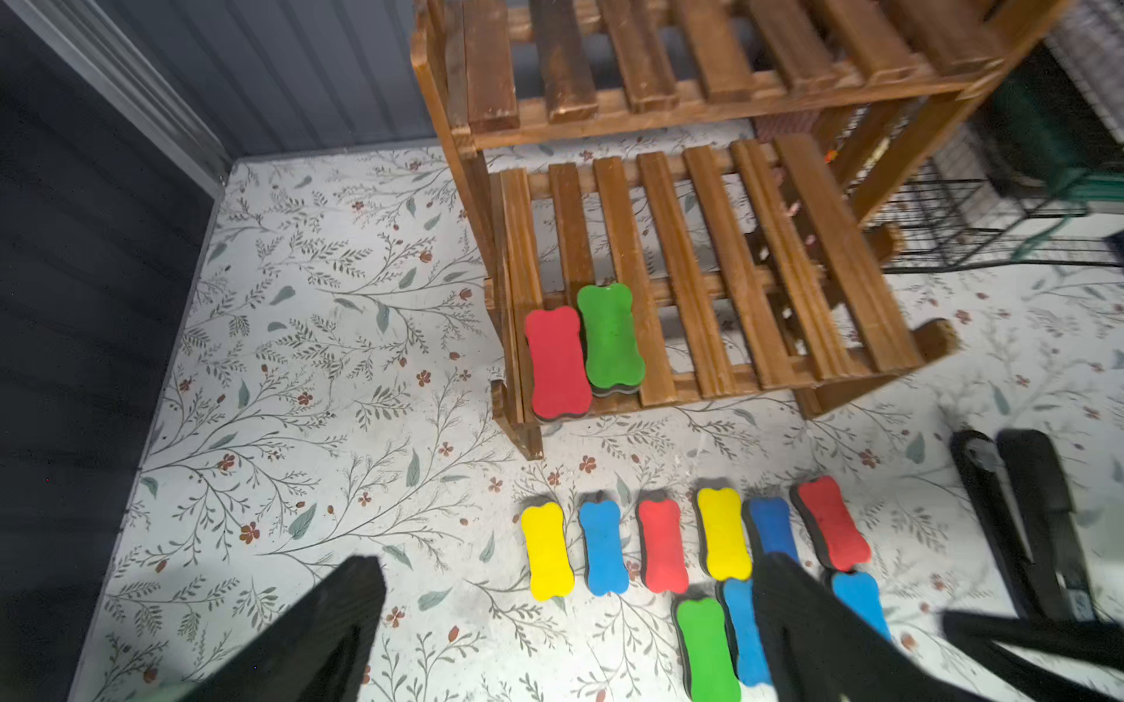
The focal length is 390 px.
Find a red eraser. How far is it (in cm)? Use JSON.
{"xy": [564, 396], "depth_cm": 24.3}
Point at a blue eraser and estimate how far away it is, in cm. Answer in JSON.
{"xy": [599, 515], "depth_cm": 35.8}
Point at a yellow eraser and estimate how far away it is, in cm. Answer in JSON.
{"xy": [552, 574], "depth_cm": 34.1}
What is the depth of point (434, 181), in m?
0.54
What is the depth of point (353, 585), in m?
0.09
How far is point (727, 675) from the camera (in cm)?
31.0
